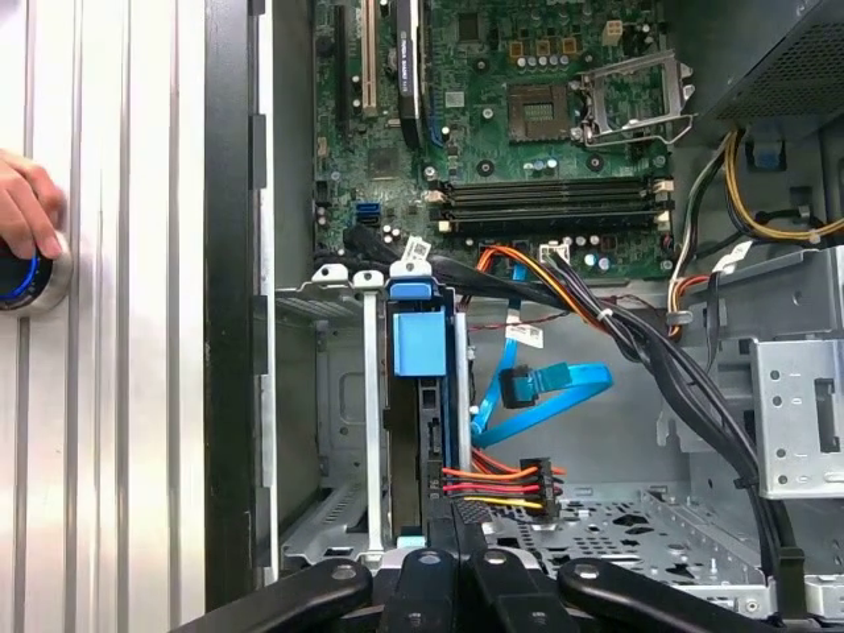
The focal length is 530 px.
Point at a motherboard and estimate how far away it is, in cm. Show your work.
Location: (452, 106)
Edges: (315, 141), (660, 141)
Size in pixels = 660 − 315 = 345 px
True size ≈ 23.6 cm
Distance from the camera = focal length × true size ÷ size in pixels = 530 × 23.6 ÷ 345 = 36.3 cm
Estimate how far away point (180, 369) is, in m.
0.387
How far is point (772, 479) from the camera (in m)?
0.199
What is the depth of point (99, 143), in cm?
40.5
